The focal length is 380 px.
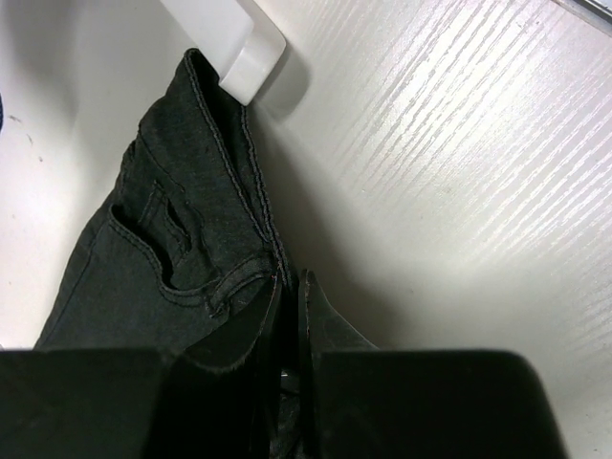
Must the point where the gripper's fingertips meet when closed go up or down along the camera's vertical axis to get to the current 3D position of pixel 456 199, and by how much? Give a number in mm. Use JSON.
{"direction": "up", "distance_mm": 32}

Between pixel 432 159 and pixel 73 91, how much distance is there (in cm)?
26.4

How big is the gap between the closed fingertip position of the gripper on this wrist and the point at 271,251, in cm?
2.8

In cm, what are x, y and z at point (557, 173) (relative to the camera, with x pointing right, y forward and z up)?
(8.3, 12.4, 2.0)

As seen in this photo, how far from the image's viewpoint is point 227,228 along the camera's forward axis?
0.185m

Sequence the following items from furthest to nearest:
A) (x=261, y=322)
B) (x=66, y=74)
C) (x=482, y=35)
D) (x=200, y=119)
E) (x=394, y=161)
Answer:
1. (x=66, y=74)
2. (x=200, y=119)
3. (x=394, y=161)
4. (x=482, y=35)
5. (x=261, y=322)

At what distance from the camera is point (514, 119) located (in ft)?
0.422

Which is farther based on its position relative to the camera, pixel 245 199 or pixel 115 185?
pixel 115 185

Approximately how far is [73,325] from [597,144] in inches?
13.54

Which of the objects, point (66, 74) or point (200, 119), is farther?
point (66, 74)

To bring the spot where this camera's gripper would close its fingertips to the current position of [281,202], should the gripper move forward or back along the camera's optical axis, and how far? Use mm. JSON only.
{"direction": "forward", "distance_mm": 39}

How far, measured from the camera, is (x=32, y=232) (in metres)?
0.347

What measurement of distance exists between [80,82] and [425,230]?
260 millimetres

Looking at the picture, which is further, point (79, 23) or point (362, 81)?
point (79, 23)

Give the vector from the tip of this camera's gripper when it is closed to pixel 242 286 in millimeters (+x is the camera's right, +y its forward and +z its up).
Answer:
(-27, 35, -7)

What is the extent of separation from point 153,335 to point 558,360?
0.691 feet

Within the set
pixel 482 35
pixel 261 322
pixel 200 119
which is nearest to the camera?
pixel 261 322

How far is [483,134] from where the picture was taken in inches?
5.31

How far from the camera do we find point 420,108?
0.145 meters

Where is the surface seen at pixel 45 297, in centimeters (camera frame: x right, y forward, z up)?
(-24.9, 35.4, -6.2)

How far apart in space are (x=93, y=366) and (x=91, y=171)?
28.6 cm

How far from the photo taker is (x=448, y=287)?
0.150 meters

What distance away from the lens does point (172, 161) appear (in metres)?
0.202

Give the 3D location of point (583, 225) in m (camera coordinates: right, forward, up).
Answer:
(0.091, 0.123, 0.002)

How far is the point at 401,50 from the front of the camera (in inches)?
5.71

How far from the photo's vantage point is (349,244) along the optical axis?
171 millimetres

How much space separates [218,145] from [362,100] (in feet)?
0.234
